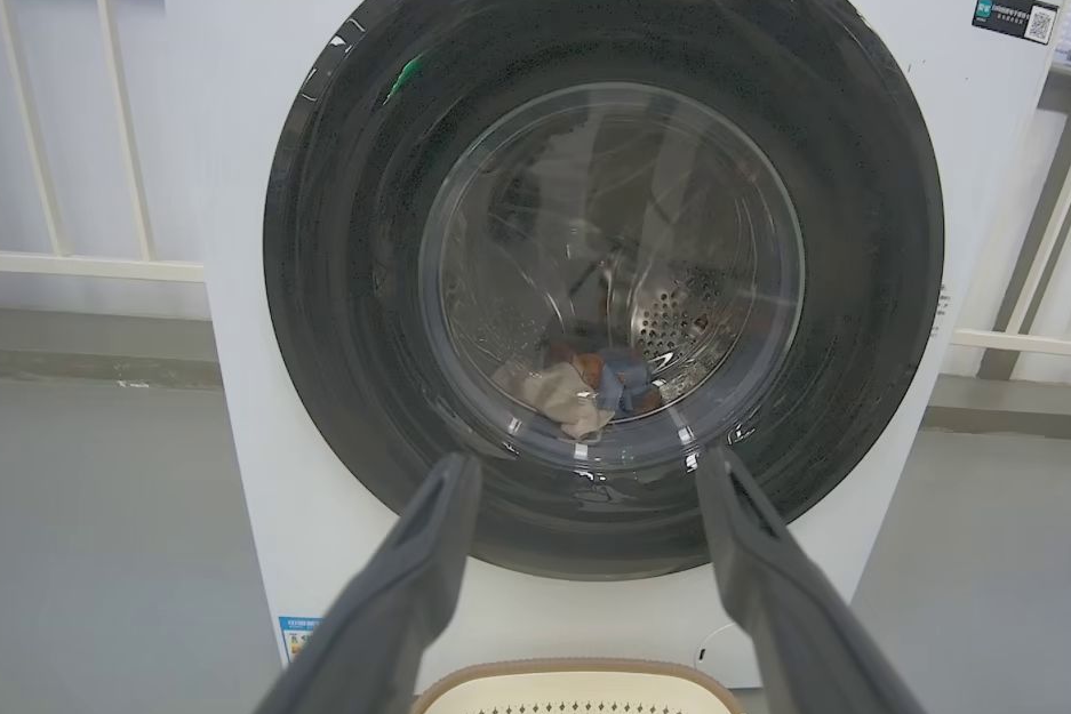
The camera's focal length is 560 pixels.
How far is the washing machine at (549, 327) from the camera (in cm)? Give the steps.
Actual span: about 55.5 cm
Edge pixels: (214, 327), (950, 327)
Apparent span = 950 - 214 = 736 px
Distance from the camera = focal length * actual span / apparent span = 560 * 55.5 / 736 = 42.2 cm
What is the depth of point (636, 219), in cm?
42.9
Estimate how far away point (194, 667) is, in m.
0.558
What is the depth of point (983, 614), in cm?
77.4
